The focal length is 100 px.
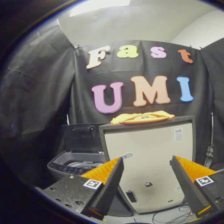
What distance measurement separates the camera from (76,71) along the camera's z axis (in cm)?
96.1

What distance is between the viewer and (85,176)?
0.086 meters

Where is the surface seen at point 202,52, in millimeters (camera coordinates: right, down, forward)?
(1021, -942, 687)

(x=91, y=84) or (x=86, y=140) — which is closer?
(x=86, y=140)

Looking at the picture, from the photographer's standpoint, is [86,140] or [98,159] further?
[86,140]

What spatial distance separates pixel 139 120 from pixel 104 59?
0.899m

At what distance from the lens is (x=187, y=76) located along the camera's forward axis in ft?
2.428

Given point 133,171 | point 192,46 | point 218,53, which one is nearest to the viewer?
point 133,171

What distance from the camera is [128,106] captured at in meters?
0.839

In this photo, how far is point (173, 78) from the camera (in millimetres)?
765

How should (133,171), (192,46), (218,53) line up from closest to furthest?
1. (133,171)
2. (218,53)
3. (192,46)

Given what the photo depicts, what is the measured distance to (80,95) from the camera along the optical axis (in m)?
0.967

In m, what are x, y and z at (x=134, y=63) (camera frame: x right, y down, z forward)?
(0.171, -0.533, 0.857)

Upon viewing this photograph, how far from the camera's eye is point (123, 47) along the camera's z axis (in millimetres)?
910

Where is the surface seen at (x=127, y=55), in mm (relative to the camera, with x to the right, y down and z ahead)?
(98, -660, 888)

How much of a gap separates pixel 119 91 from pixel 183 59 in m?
0.815

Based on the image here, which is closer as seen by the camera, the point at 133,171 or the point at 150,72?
the point at 133,171

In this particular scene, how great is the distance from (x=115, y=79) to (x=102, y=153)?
68.1cm

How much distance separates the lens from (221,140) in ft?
1.894

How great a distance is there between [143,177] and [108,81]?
0.856 m

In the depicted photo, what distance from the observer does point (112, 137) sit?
35.8cm

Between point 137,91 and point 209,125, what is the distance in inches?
34.71

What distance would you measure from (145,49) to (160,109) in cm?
77.1
